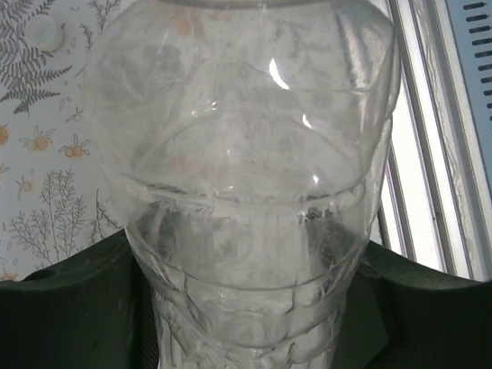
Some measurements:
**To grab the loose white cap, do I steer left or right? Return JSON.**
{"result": "left"}

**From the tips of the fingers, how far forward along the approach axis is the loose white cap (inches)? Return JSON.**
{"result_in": 9.0}

